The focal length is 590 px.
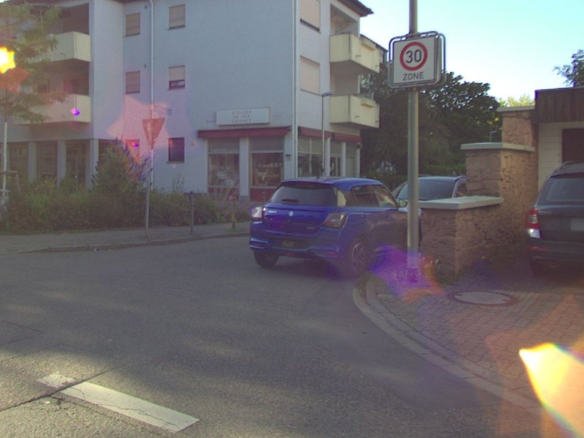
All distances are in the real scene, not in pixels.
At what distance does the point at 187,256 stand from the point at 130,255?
0.99m

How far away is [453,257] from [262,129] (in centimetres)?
1677

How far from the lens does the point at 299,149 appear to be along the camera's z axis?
2526cm

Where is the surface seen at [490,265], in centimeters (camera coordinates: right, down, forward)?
(267, 60, 870)

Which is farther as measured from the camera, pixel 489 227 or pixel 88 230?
pixel 88 230

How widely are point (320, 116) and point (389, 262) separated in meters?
18.1

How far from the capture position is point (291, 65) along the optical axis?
23935mm

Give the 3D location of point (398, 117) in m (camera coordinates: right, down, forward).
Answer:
(5.28, -5.04, 30.91)

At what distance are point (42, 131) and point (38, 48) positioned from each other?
13842mm

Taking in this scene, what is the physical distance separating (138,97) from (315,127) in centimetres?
857

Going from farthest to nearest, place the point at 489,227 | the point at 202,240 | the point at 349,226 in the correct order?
the point at 202,240, the point at 489,227, the point at 349,226

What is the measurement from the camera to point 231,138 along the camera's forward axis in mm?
25291

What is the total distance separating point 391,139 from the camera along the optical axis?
31.4 metres

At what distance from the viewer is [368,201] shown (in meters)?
9.43

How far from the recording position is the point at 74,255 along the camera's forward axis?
997cm

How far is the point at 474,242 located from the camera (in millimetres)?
8927

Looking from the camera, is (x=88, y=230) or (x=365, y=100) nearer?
(x=88, y=230)

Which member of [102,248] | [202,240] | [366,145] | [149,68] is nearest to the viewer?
[102,248]

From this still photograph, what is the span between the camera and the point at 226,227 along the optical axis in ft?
50.5

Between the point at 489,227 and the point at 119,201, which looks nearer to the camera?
the point at 489,227

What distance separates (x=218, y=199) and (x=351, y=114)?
34.5ft

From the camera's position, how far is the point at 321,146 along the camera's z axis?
2719cm

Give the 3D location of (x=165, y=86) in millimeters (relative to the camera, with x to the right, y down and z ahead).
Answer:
(-5813, -5942, 26488)
